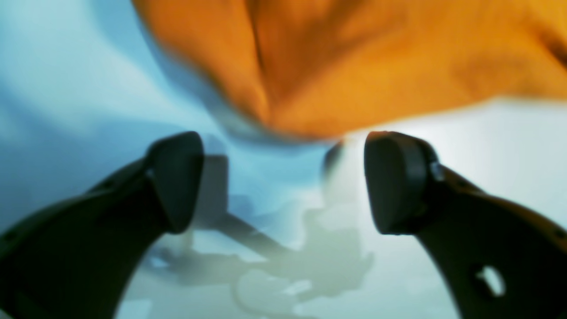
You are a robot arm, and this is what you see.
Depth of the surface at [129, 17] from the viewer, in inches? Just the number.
4.2
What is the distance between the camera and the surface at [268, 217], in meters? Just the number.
0.136
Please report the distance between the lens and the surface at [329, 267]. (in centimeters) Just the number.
14.6
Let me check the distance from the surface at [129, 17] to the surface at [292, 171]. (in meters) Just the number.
0.105
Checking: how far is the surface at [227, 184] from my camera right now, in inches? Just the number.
5.1
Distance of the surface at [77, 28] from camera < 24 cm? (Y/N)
Y
